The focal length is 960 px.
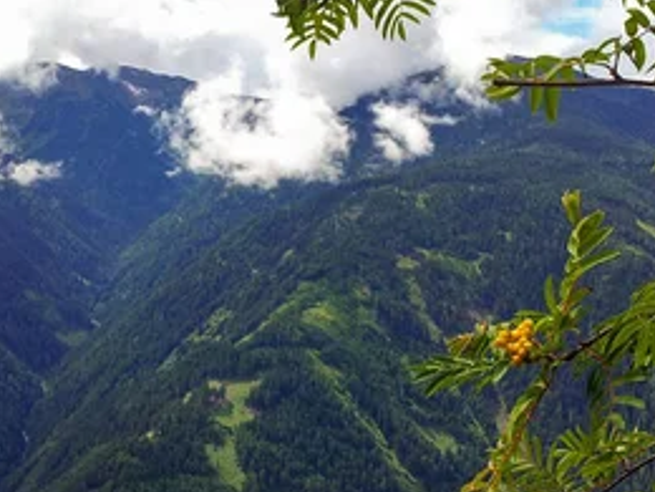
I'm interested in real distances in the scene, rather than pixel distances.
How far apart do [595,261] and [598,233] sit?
79mm

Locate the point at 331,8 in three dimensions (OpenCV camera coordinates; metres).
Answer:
(0.00, -0.61, 2.54)

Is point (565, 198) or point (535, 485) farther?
point (535, 485)

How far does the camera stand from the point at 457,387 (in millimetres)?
2503

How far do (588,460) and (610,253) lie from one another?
100cm

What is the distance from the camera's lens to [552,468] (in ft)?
10.0

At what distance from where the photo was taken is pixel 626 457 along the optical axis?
3269 millimetres

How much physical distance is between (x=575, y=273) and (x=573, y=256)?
0.12 meters

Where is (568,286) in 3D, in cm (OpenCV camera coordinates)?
(54, 9, 235)

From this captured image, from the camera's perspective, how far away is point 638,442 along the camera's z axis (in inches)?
126

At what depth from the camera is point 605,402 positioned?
95.8 inches

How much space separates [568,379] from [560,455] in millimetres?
570

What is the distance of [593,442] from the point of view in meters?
3.02

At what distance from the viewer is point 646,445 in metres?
3.25

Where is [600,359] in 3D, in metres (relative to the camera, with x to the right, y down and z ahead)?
(0.62, 0.26, 2.35)

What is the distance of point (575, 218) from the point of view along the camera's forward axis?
2.59 m

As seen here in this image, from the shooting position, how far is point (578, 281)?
2.36m

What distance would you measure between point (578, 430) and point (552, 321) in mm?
615

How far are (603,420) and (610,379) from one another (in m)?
0.24
